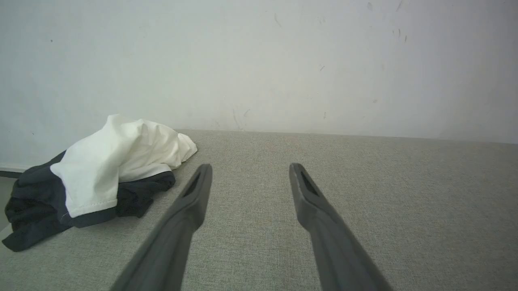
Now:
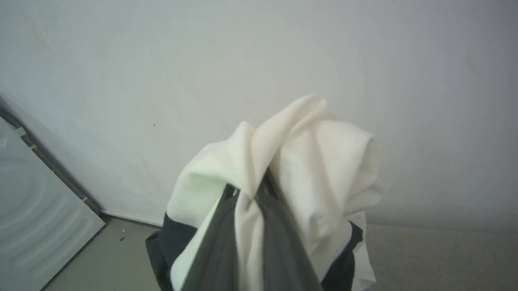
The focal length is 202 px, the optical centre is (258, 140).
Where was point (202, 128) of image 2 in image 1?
[103, 47]
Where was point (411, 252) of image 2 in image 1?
[247, 132]
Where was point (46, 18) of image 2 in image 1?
out of view
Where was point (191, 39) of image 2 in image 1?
out of view
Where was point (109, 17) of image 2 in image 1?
out of view
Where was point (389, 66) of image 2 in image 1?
[242, 10]
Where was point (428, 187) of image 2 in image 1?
[271, 109]
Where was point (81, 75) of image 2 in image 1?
out of view
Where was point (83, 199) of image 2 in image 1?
out of view
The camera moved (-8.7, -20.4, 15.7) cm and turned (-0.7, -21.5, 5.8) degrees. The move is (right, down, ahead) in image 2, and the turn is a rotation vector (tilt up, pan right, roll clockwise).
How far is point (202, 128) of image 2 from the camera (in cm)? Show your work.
In image 1: (103, 47)
Lens distortion: too large to triangulate
Estimated depth ≈ 50.9 cm
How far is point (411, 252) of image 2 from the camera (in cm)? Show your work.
In image 1: (247, 132)
Lens distortion: too large to triangulate
Estimated depth ≈ 30.0 cm
